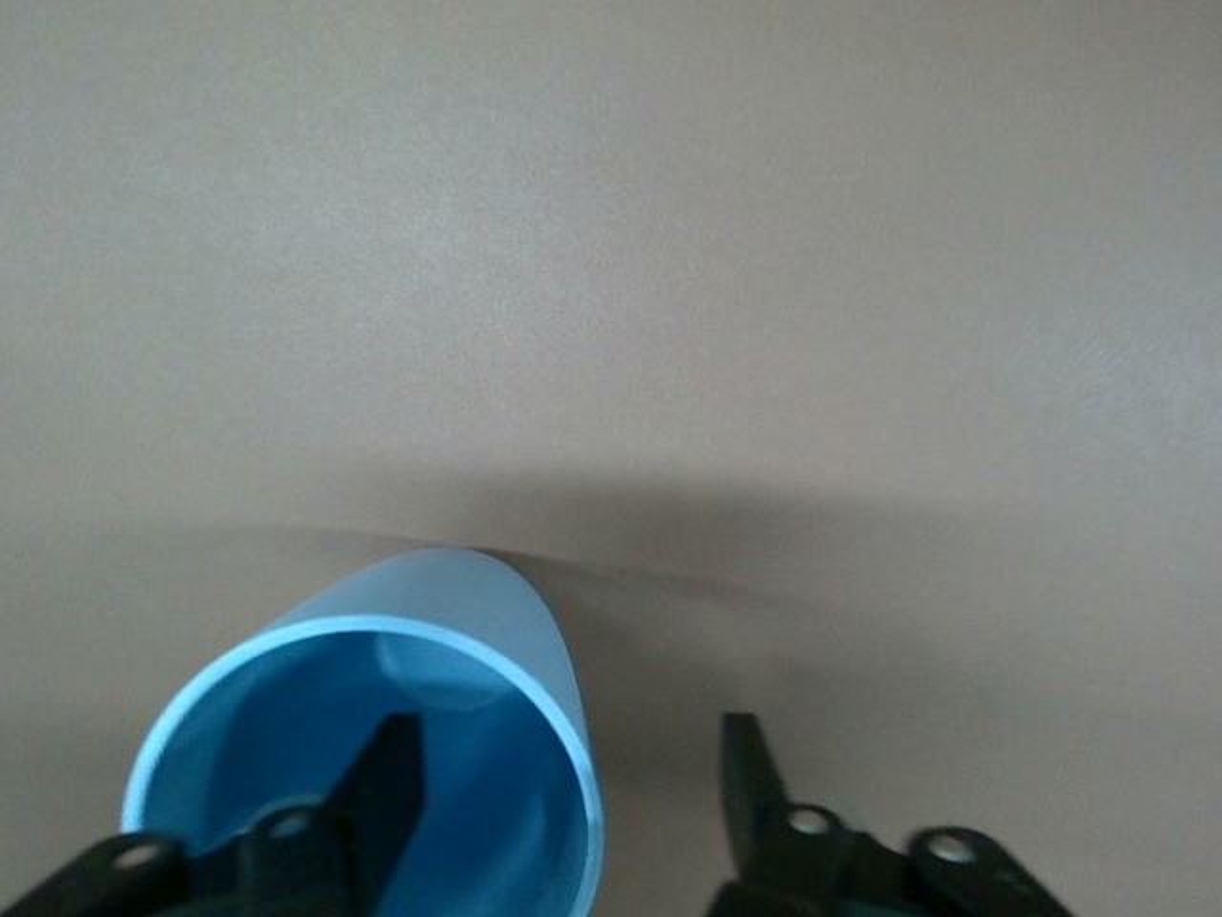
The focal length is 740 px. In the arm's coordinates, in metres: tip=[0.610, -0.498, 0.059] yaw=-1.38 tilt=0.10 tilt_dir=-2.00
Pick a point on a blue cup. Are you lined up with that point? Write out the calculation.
Blue cup: pixel (440, 635)
Going straight down, the gripper lands at: (570, 746)
Gap right in the image ≈ -0.022 m
Gap up in the image ≈ 0.038 m
Image right, in the arm's axes = (cos(yaw), sin(yaw)) = (cos(-1.38), sin(-1.38)) = (0.190, -0.982)
Image up, in the arm's axes = (-sin(yaw), cos(yaw)) = (0.982, 0.190)
Move = gap right · image right + gap up · image up = -0.022 · (0.190, -0.982) + 0.038 · (0.982, 0.190) = (0.033, 0.029) m
Target = tip + move = (0.610, -0.498) + (0.033, 0.029) = (0.643, -0.469) m
Length of the move = √(0.033² + 0.029²) = 0.044 m
Lined up (within 0.02 m)? 0.044 ≥ 0.02, so no
